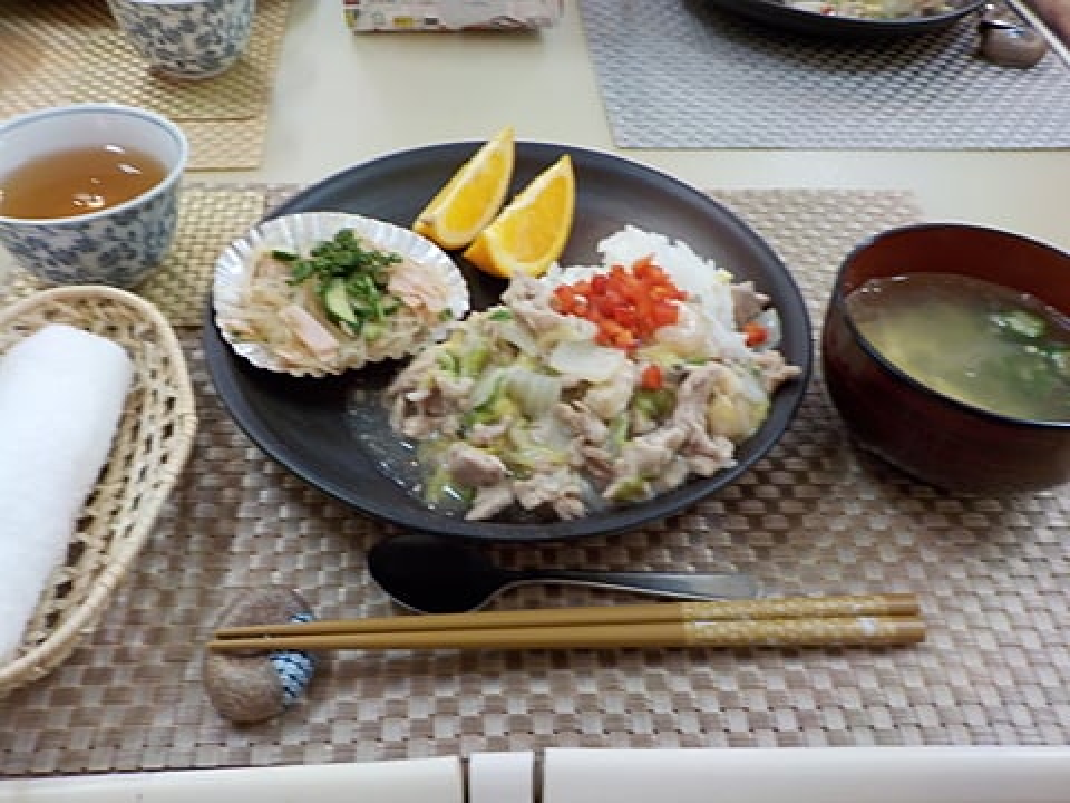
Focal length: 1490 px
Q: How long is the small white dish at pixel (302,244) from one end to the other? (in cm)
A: 9.9 centimeters
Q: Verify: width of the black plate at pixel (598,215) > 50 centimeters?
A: Nope
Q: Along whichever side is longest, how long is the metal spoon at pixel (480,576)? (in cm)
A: 13.0 centimeters
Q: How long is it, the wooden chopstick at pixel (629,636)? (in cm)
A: 23.4 centimeters
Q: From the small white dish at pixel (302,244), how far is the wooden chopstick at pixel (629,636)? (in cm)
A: 22.4 centimeters
